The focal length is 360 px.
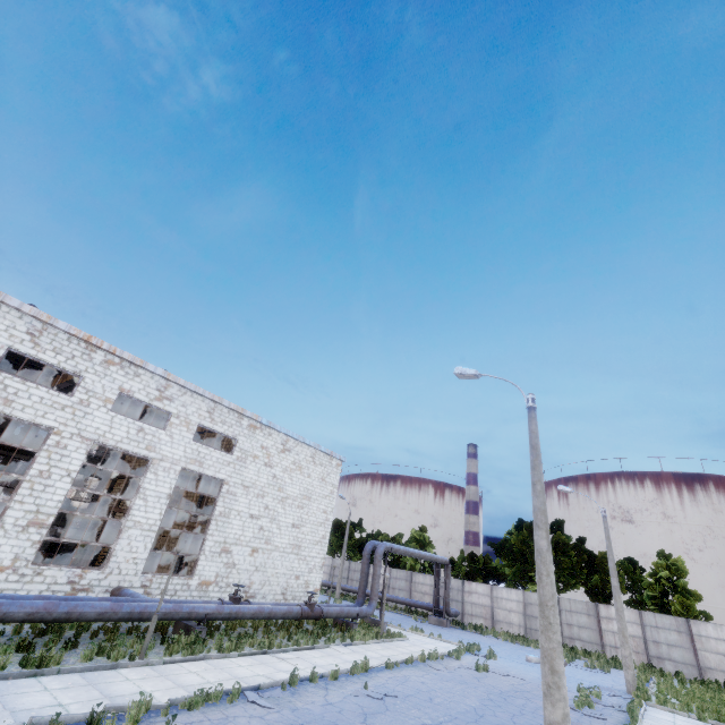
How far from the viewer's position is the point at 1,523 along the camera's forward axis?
14.0 meters

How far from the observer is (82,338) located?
55.6 feet

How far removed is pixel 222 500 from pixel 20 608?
10.8m

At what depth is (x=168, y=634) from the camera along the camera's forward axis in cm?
1527

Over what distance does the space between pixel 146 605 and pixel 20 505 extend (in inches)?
259

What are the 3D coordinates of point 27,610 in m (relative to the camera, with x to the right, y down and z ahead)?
(-10.22, 7.55, 11.06)

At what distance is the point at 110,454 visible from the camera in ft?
163

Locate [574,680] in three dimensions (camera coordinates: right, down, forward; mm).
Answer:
(11472, 17161, 19578)

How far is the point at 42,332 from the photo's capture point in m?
16.0

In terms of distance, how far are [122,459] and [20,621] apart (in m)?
25.2

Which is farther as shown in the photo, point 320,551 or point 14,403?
point 320,551

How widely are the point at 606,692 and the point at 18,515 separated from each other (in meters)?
28.0

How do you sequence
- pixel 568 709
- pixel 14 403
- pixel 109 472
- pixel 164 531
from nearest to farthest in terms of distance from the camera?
pixel 568 709 → pixel 14 403 → pixel 164 531 → pixel 109 472

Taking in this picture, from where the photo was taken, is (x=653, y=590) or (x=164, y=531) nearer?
(x=164, y=531)

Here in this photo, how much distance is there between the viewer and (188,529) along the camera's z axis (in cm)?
2297

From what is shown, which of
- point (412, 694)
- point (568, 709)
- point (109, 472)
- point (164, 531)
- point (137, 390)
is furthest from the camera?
point (109, 472)

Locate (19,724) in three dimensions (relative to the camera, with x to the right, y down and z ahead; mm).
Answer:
(-6687, 7063, 7074)

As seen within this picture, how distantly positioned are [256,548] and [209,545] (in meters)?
3.41

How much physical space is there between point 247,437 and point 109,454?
38.3m

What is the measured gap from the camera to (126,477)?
31219 millimetres

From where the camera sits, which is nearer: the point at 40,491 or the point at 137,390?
the point at 40,491

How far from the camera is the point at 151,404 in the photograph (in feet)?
63.3

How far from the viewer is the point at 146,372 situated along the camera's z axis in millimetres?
19297
